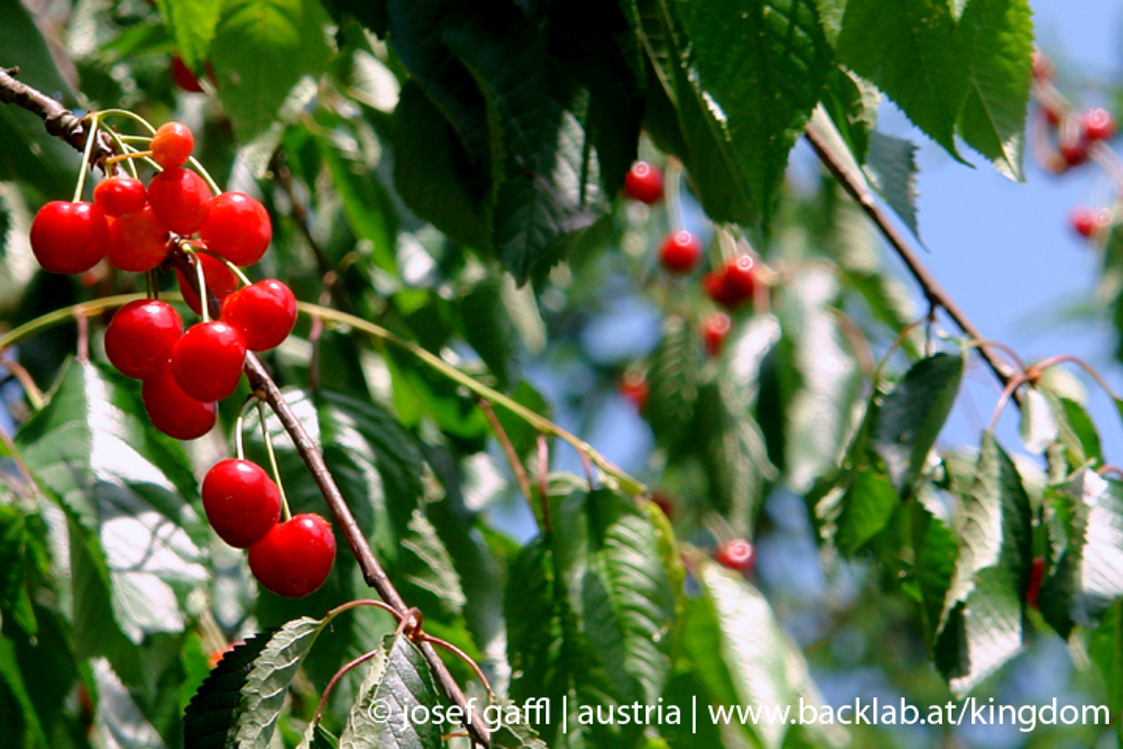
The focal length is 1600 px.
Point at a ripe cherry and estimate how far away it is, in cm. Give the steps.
Location: (240, 503)
Edges: (223, 461), (256, 542)
Size in pixels = sqrt((256 - 223)^2 + (542 - 461)^2) = 87 px
Actual size ≈ 2.1 cm
Depth = focal length * actual size / size in pixels = 1600 * 2.1 / 87 = 38.6 cm
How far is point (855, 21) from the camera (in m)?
0.40
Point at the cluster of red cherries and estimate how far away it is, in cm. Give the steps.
Location: (200, 347)
Edges: (125, 155), (298, 595)
Size in pixels = sqrt((298 - 125)^2 + (595 - 155)^2) = 473 px
Actual size ≈ 11.4 cm
Depth = focal length * actual size / size in pixels = 1600 * 11.4 / 473 = 38.6 cm
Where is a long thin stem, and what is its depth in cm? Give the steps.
Location: (903, 250)
Edges: (807, 128), (1019, 403)
Size in pixels = sqrt((1019 - 807)^2 + (403 - 128)^2) = 347 px
Actual size ≈ 12.1 cm
Depth = focal length * actual size / size in pixels = 1600 * 12.1 / 347 = 55.8 cm
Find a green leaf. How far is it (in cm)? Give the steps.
Location: (122, 493)
Edges: (66, 365), (181, 631)
Size in pixels = sqrt((181 - 66)^2 + (631 - 365)^2) = 290 px
Actual size ≈ 8.3 cm
Depth = focal length * actual size / size in pixels = 1600 * 8.3 / 290 = 45.8 cm
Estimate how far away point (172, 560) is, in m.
0.46
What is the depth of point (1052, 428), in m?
0.54
